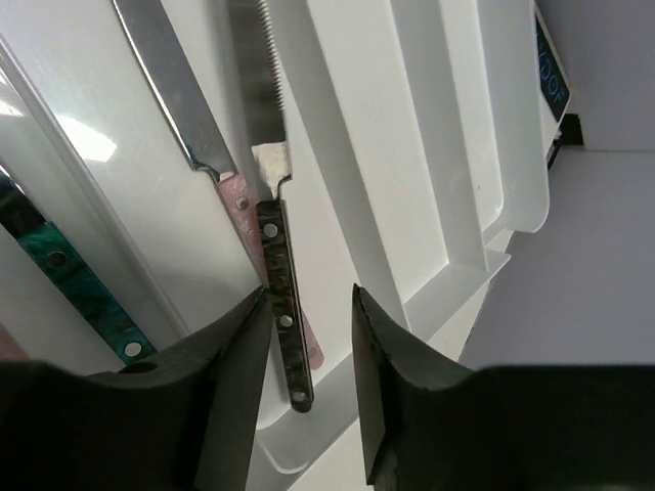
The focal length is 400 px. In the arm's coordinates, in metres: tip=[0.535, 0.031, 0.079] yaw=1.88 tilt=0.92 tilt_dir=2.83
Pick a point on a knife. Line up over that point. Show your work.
Knife: at (268, 219)
Spot straight below the gripper: (244, 269)
Gap right in the picture ≈ 0.000 m
Gap up in the picture ≈ 0.025 m
Picture right, in the arm's axes = (cos(yaw), sin(yaw)) = (cos(1.88), sin(1.88)) = (-0.304, 0.953)
Picture up, in the arm's axes = (-sin(yaw), cos(yaw)) = (-0.953, -0.304)
Move = gap right · picture right + gap up · picture up = 0.000 · (-0.304, 0.953) + 0.025 · (-0.953, -0.304) = (-0.024, -0.008) m
Target = tip + move = (0.535, 0.031) + (-0.024, -0.008) = (0.511, 0.023) m
Length of the move = √((-0.024)² + (-0.008)²) = 0.025 m
Lined up to begin with (within 0.02 m)? 0.025 ≥ 0.02, so no
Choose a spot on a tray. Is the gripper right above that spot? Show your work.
Tray: at (450, 153)
Spot straight below the gripper: (244, 269)
Gap right in the picture ≈ 0.130 m
Gap up in the picture ≈ 0.058 m
Picture right, in the arm's axes = (cos(yaw), sin(yaw)) = (cos(1.88), sin(1.88)) = (-0.304, 0.953)
Picture up, in the arm's axes = (-sin(yaw), cos(yaw)) = (-0.953, -0.304)
Move = gap right · picture right + gap up · picture up = 0.130 · (-0.304, 0.953) + 0.058 · (-0.953, -0.304) = (-0.095, 0.106) m
Target = tip + move = (0.535, 0.031) + (-0.095, 0.106) = (0.440, 0.137) m
Length of the move = √((-0.095)² + 0.106²) = 0.142 m
Lined up (within 0.02 m)? 0.142 ≥ 0.02, so no
